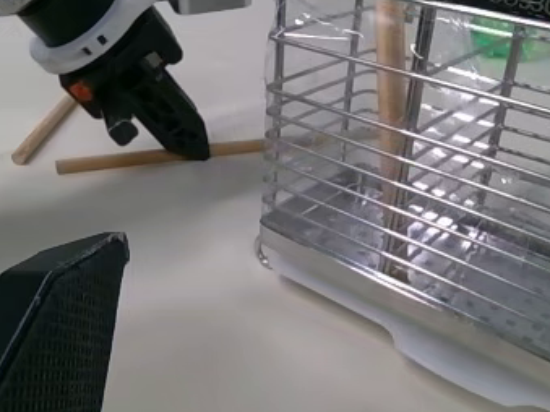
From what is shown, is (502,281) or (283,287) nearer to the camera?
(502,281)

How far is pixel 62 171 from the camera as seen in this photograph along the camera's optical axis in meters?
0.379

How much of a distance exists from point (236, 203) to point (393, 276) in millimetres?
128

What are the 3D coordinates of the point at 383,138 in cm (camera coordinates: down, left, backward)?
(-2.4, -3.8, -23.0)

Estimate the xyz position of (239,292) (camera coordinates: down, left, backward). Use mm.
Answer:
(39, 16, -287)

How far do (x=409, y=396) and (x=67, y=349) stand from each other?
18.4 centimetres

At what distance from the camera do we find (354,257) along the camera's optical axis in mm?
261

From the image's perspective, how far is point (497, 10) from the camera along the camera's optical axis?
0.176m

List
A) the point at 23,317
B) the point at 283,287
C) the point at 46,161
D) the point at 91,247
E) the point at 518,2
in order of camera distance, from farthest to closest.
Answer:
the point at 46,161 > the point at 283,287 > the point at 518,2 > the point at 91,247 > the point at 23,317

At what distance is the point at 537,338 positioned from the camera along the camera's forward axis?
0.726 feet

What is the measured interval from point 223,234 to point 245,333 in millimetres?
77

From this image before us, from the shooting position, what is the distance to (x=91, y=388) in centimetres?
8.3

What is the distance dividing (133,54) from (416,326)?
0.673ft

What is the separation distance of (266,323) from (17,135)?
0.254 m

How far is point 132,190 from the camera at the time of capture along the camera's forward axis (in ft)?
1.192

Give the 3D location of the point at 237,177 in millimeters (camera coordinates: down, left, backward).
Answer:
(-17, 23, -384)

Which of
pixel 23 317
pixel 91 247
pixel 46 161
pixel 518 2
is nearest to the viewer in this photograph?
pixel 23 317

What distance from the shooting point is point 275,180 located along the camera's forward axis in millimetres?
276

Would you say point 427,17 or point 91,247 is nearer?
point 91,247

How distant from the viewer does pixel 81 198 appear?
35.2 centimetres

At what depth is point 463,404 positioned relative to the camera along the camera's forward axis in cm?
23.1

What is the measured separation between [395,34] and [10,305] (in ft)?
0.554

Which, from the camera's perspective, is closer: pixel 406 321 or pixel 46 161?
pixel 406 321
